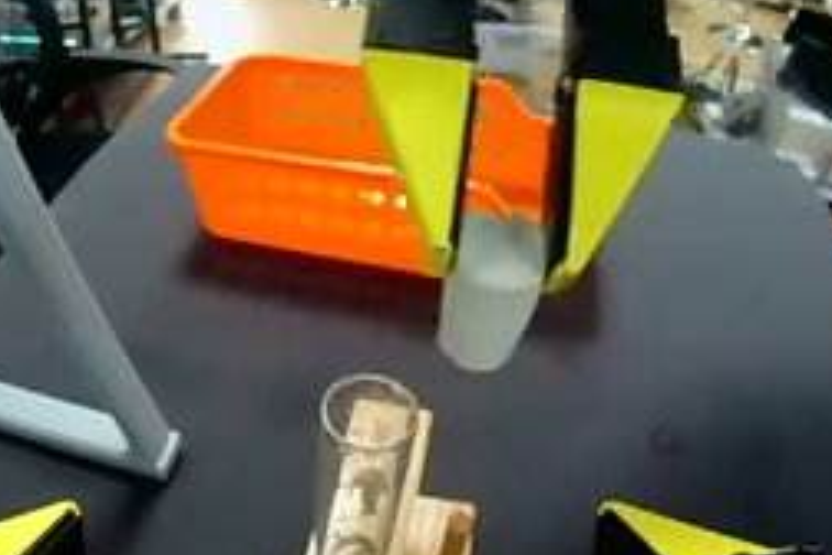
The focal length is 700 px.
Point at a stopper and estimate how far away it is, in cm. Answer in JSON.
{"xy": [483, 295], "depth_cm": 12.1}
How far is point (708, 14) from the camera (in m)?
3.34
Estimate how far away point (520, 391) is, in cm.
40.6
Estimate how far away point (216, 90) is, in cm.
52.1
